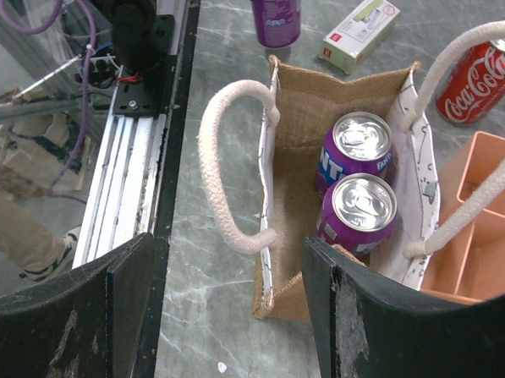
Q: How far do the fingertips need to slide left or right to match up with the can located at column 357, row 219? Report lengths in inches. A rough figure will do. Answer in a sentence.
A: The lateral offset of the can located at column 357, row 219 from the gripper fingertips is 4 inches to the right.
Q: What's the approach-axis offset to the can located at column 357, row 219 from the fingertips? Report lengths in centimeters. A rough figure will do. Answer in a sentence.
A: Looking down the gripper's axis, the fingertips are behind the can located at column 357, row 219 by 8 centimeters.
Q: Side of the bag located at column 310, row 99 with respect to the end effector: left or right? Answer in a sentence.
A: With respect to the fingers, the bag located at column 310, row 99 is located on the right.
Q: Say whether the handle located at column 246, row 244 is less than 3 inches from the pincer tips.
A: Yep.
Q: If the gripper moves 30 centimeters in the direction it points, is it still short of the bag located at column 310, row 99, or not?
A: Nope.
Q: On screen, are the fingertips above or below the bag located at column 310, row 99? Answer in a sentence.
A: In the picture, the fingertips are below the bag located at column 310, row 99.
